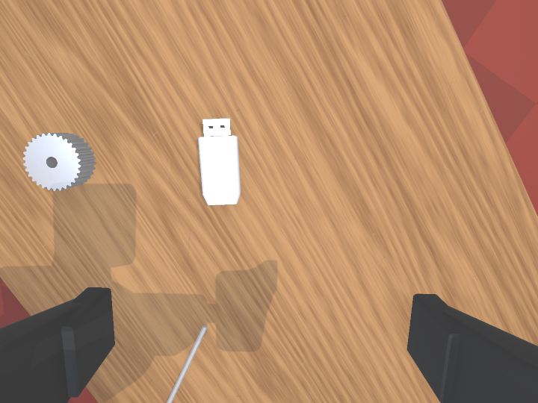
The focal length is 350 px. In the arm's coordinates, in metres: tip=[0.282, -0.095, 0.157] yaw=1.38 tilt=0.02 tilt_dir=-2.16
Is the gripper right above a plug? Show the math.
Plug: pixel (219, 163)
Spot straight below the gripper: (267, 225)
Gap right in the picture ≈ -0.026 m
Gap up in the picture ≈ 0.035 m
Picture right, in the arm's axes = (cos(yaw), sin(yaw)) = (cos(1.38), sin(1.38)) = (0.190, 0.982)
Picture up, in the arm's axes = (-sin(yaw), cos(yaw)) = (-0.982, 0.190)
Move = gap right · picture right + gap up · picture up = -0.026 · (0.190, 0.982) + 0.035 · (-0.982, 0.190) = (-0.039, -0.019) m
New position = tip + move = (0.282, -0.095) + (-0.039, -0.019) = (0.243, -0.114) m
Length of the move = √((-0.039)² + (-0.019)²) = 0.043 m
Lined up (within 0.02 m)? 0.043 ≥ 0.02, so no
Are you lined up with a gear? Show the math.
Gear: pixel (67, 157)
Spot straight below the gripper: (267, 225)
Gap right in the picture ≈ -0.101 m
Gap up in the picture ≈ 0.038 m
Picture right, in the arm's axes = (cos(yaw), sin(yaw)) = (cos(1.38), sin(1.38)) = (0.190, 0.982)
Picture up, in the arm's axes = (-sin(yaw), cos(yaw)) = (-0.982, 0.190)
Move = gap right · picture right + gap up · picture up = -0.101 · (0.190, 0.982) + 0.038 · (-0.982, 0.190) = (-0.057, -0.092) m
New position = tip + move = (0.282, -0.095) + (-0.057, -0.092) = (0.225, -0.187) m
Length of the move = √((-0.057)² + (-0.092)²) = 0.108 m
Lined up (within 0.02 m)? 0.108 ≥ 0.02, so no
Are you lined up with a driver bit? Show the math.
Driver bit: pixel (187, 363)
Spot straight below the gripper: (267, 225)
Gap right in the picture ≈ -0.047 m
Gap up in the picture ≈ -0.089 m
Picture right, in the arm's axes = (cos(yaw), sin(yaw)) = (cos(1.38), sin(1.38)) = (0.190, 0.982)
Picture up, in the arm's axes = (-sin(yaw), cos(yaw)) = (-0.982, 0.190)
Move = gap right · picture right + gap up · picture up = -0.047 · (0.190, 0.982) + (-0.089) · (-0.982, 0.190) = (0.078, -0.063) m
New position = tip + move = (0.282, -0.095) + (0.078, -0.063) = (0.360, -0.158) m
Length of the move = √(0.078² + (-0.063)²) = 0.100 m
Lined up (within 0.02 m)? 0.100 ≥ 0.02, so no
